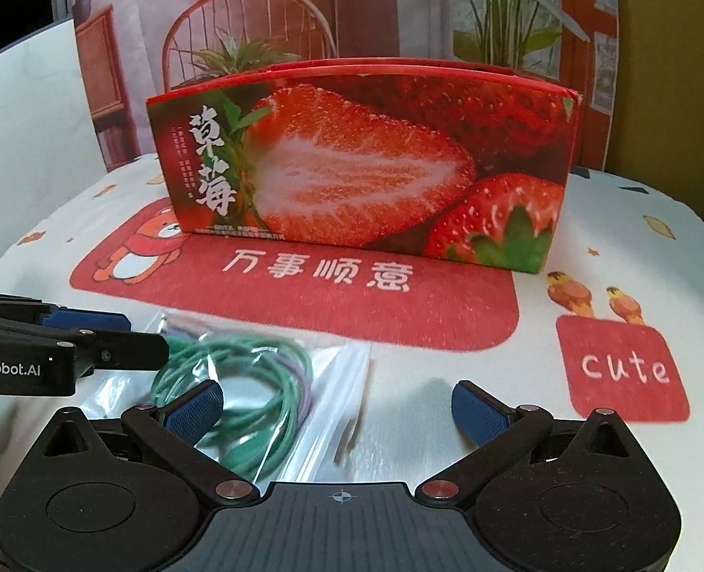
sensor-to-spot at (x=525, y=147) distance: 0.174 meters
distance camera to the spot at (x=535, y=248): 0.211 meters
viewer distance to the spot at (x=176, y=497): 0.048 meters
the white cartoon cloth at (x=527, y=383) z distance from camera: 0.156 meters
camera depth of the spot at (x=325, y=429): 0.145 meters
